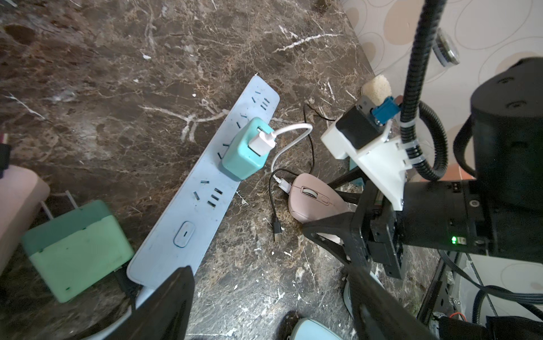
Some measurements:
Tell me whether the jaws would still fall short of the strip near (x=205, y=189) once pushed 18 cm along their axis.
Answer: no
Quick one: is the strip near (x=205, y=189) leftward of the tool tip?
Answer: yes
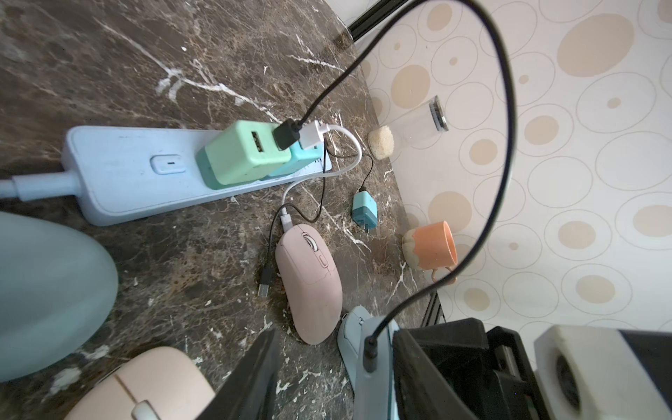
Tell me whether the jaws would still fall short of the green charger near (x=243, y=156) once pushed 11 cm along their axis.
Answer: no
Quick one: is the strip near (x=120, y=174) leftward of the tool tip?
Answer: yes
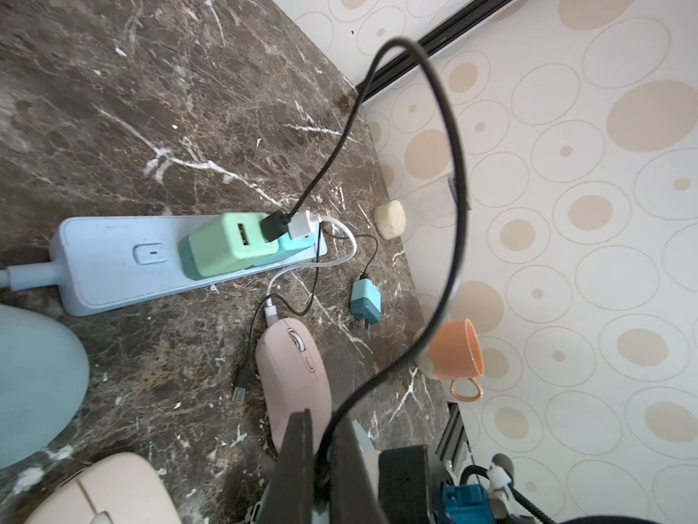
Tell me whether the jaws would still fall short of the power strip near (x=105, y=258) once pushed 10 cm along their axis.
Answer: no
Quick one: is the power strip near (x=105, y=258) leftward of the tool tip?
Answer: yes
